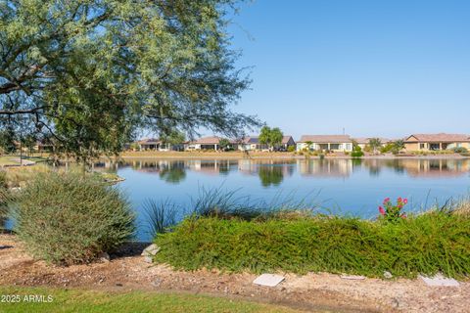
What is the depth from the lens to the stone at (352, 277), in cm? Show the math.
Opposite edges: (340, 277), (365, 277)
Physical span across the line of sight ≈ 39.7 cm
Span in the image = 365 − 340 = 25 px
Focal length ≈ 420 px
Depth = focal length × physical span / span in the image = 420 × 39.7 / 25 = 667.0 cm
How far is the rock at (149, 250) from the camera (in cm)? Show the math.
Opposite edges: (143, 256), (156, 244)
Physical span across the line of sight ≈ 32.5 cm
Span in the image = √((156 − 143)² + (256 − 244)²) = 18 px
Depth = focal length × physical span / span in the image = 420 × 32.5 / 18 = 758.3 cm
